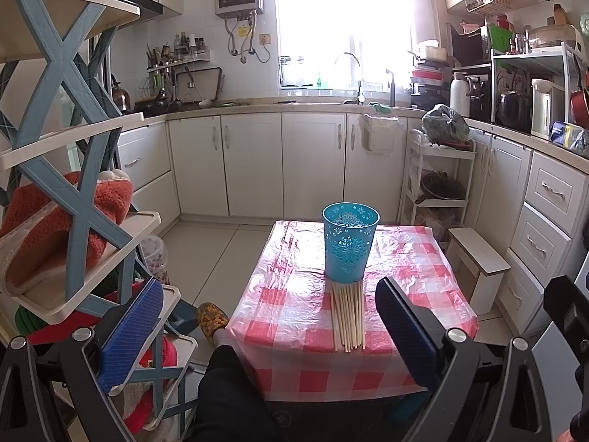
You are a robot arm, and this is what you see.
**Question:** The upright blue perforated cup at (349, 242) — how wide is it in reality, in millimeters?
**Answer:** 106 mm

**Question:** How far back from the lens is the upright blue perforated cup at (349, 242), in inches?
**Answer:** 21.1 in

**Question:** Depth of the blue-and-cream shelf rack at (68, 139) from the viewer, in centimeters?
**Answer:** 20.5 cm

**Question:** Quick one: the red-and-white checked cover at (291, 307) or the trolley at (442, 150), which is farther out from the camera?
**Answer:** the trolley

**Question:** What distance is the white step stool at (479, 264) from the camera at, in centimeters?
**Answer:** 80.0 cm

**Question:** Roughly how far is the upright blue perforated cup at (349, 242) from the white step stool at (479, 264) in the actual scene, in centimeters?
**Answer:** 76.1 cm

